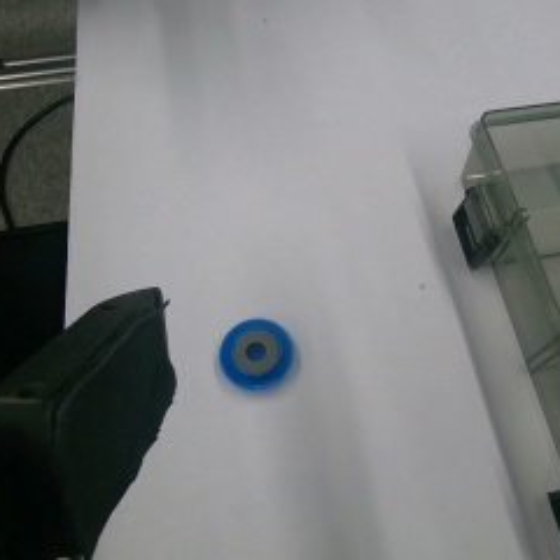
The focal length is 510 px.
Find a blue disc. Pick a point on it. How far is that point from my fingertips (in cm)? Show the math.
Where the fingertips would meet: at (370, 309), depth: about 11.2 cm
Blue disc: at (257, 344), depth: about 20.1 cm
Forward = object depth - fingertip depth = 20.1 - 11.2 = 8.9 cm
Right of the fingertips: about -3.8 cm
Down from the fingertips: about 1.9 cm
Distance = sqrt(forward^2 + right^2 + down^2) = sqrt(8.9^2 + (-3.8)^2 + 1.9^2) = 9.9 cm
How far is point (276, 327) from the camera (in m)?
0.203
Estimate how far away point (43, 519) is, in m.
0.061
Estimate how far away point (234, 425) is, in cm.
19.4
